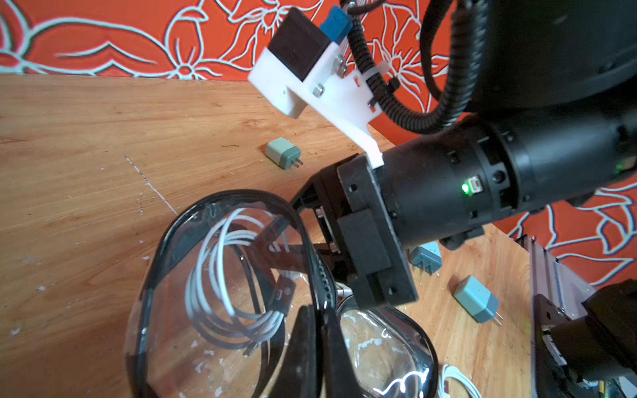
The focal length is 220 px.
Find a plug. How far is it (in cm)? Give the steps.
Pixel: (284, 154)
Edges: (270, 142), (299, 165)
Span in pixels = √((299 − 270)² + (165 − 142)²) = 37 px
True span ≈ 6.0 cm
Distance from the camera = focal length × true span ÷ span in pixels = 220 × 6.0 ÷ 37 = 35.7 cm
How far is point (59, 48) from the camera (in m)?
0.327
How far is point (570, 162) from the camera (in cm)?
9.8
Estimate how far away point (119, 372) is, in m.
0.155
